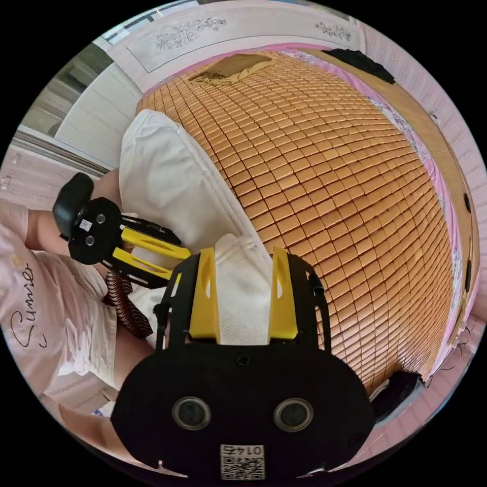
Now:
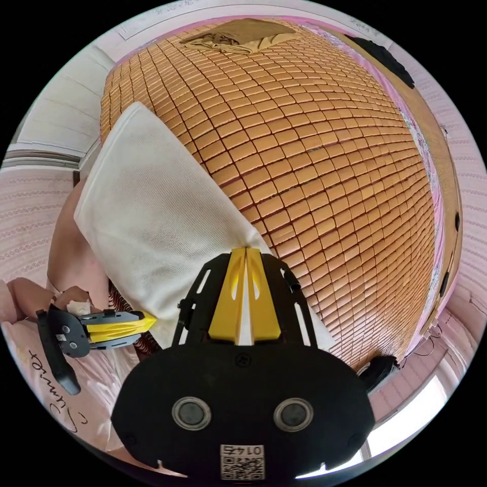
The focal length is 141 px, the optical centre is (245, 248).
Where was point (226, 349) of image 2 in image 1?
on the gripper
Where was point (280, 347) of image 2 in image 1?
on the gripper
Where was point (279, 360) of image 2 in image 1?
on the gripper
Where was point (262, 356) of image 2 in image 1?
on the gripper
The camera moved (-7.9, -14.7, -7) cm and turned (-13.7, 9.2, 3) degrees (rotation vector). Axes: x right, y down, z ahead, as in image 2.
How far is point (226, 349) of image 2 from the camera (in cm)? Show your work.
Same point in image 1: it moves with the camera, so can't triangulate
Estimated depth ≈ 4.8 cm
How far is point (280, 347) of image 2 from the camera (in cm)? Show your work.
Same point in image 1: it moves with the camera, so can't triangulate
Estimated depth ≈ 4.8 cm
